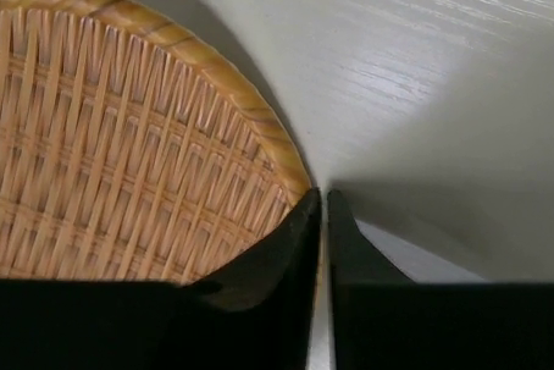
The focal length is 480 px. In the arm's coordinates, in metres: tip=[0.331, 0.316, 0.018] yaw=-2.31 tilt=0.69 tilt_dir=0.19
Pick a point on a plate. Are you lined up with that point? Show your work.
Plate: pixel (89, 142)
Spot straight below the gripper: (329, 195)
Gap right in the image ~ -0.077 m
Gap up in the image ~ 0.009 m
Image right, in the arm's axes = (cos(yaw), sin(yaw)) = (cos(-2.31), sin(-2.31)) = (-0.674, -0.739)
Image up, in the arm's axes = (-sin(yaw), cos(yaw)) = (0.739, -0.674)
Move = gap right * image right + gap up * image up = -0.077 * (-0.674, -0.739) + 0.009 * (0.739, -0.674) = (0.059, 0.051) m
Target = tip + move = (0.331, 0.316) + (0.059, 0.051) = (0.390, 0.367) m
Distance to move = sqrt(0.059**2 + 0.051**2) = 0.078 m
Lined up (within 0.02 m)? 0.078 >= 0.02, so no
